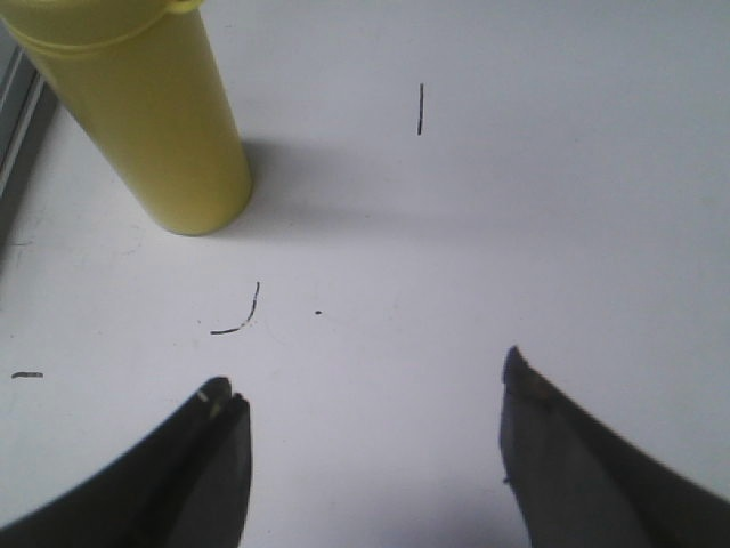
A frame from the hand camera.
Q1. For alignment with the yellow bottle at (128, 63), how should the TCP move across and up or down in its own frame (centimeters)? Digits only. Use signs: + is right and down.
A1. -8.3, -6.6

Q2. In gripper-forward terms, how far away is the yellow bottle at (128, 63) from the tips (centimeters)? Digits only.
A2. 10.6

